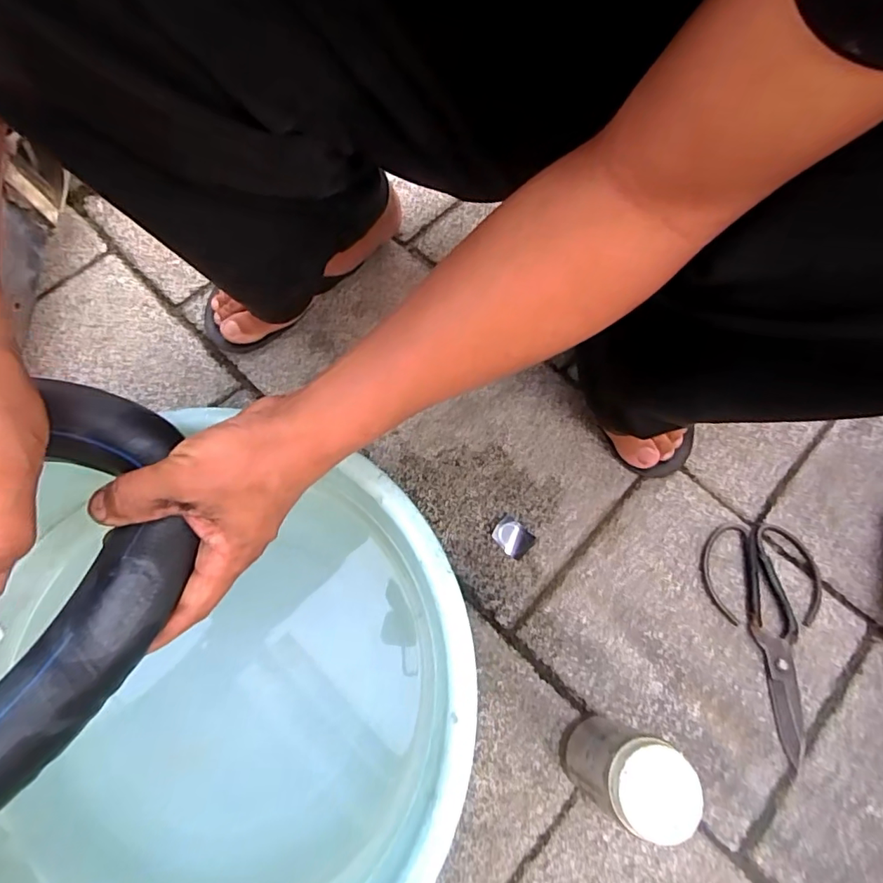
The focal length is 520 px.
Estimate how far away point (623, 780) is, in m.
0.35
